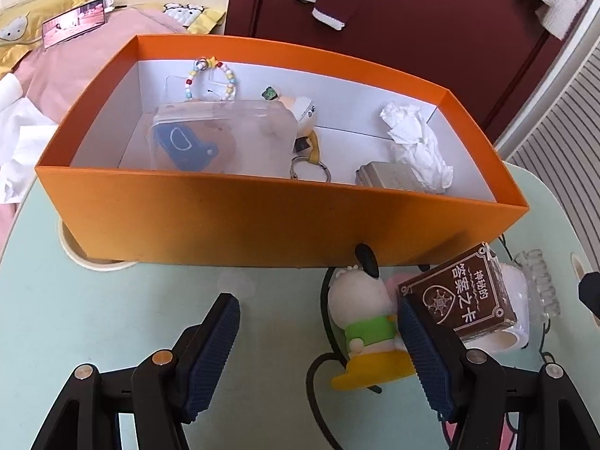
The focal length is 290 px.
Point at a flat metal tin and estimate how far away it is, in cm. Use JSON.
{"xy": [389, 178], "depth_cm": 18.0}
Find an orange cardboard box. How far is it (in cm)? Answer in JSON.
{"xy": [271, 220], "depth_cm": 10.8}
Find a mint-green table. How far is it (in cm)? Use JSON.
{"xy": [96, 334], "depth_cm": 10.0}
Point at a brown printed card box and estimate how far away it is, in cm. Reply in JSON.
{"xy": [460, 296], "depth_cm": 12.7}
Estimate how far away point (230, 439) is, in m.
0.094
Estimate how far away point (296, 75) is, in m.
0.180
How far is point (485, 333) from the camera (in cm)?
11.0
